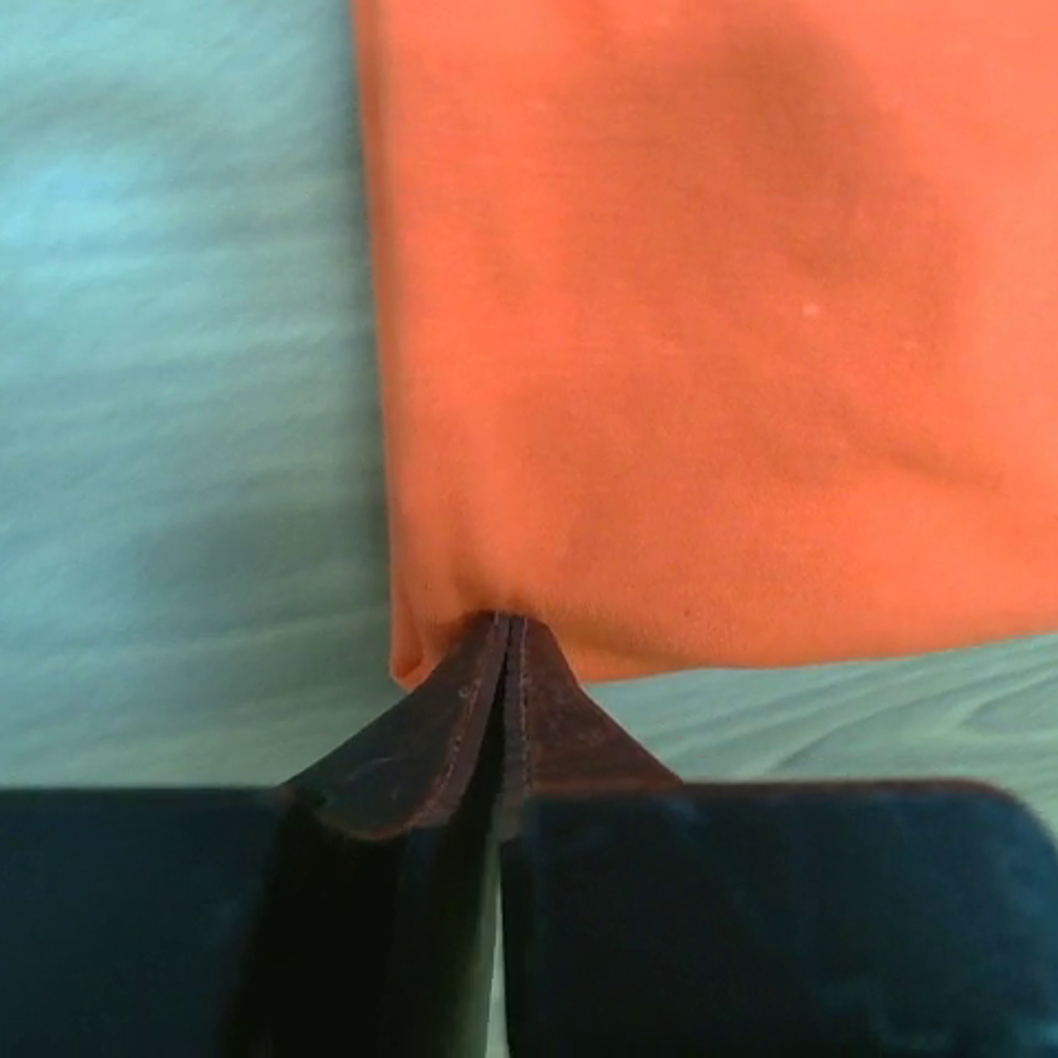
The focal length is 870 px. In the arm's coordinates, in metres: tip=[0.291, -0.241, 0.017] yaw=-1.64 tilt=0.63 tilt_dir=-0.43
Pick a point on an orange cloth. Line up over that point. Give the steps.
Orange cloth: pixel (803, 331)
Spot straight below the gripper: (505, 625)
Gap right in the picture: about 0.054 m
Gap up in the picture: about 0.050 m
Picture right, in the arm's axes = (cos(yaw), sin(yaw)) = (cos(-1.64), sin(-1.64)) = (-0.069, -0.998)
Picture up, in the arm's axes = (-sin(yaw), cos(yaw)) = (0.998, -0.069)
Move = gap right * picture right + gap up * picture up = 0.054 * (-0.069, -0.998) + 0.050 * (0.998, -0.069) = (0.046, -0.057) m
Goal = tip + move = (0.291, -0.241) + (0.046, -0.057) = (0.337, -0.298) m
Distance to move = sqrt(0.046^2 + (-0.057)^2) = 0.073 m
Lined up already (within 0.02 m)? 0.073 >= 0.02, so no
